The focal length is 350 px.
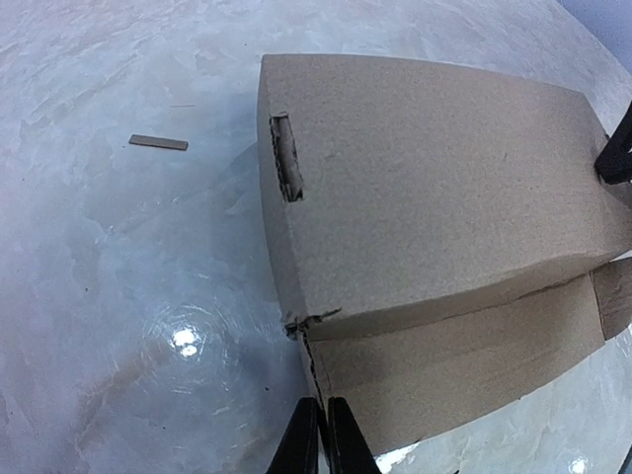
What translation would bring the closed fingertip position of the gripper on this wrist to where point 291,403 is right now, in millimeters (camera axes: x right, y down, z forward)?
(-11, 11, 26)

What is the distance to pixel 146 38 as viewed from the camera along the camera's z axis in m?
0.174

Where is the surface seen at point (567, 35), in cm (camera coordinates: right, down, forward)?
(31.1, -25.2, 30.3)

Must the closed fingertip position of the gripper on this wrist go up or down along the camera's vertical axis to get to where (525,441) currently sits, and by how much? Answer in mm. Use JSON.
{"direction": "down", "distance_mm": 47}

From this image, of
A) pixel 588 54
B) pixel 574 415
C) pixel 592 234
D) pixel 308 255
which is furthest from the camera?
pixel 588 54

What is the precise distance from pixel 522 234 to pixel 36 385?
191 millimetres

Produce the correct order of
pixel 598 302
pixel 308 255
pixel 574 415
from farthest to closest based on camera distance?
pixel 598 302 → pixel 574 415 → pixel 308 255

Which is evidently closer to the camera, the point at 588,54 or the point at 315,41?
the point at 315,41

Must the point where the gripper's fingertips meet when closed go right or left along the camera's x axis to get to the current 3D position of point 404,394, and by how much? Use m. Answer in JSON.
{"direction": "right", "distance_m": 0.032}

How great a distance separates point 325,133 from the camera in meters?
0.098

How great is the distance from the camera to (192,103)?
0.526ft

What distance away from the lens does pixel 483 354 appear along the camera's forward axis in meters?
0.133

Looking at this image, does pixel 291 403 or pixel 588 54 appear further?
pixel 588 54

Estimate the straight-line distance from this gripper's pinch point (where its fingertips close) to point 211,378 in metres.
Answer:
0.047

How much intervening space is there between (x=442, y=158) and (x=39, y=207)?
170 mm

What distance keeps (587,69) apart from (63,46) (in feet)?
1.603

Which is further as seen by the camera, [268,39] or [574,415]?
[268,39]

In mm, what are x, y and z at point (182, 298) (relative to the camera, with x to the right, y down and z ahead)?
(-52, 23, 127)

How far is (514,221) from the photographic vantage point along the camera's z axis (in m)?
0.100

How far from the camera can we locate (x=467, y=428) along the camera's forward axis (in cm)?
12.6

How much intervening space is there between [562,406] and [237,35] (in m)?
0.280

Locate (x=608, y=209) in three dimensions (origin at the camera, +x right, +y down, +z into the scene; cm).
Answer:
(13.4, -1.3, 12.1)

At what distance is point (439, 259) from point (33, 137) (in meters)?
0.200

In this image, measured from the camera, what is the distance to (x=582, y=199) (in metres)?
0.115

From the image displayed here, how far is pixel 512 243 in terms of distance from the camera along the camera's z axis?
97mm

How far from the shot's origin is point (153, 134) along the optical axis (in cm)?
15.0

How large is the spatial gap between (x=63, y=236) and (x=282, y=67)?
4.55 inches
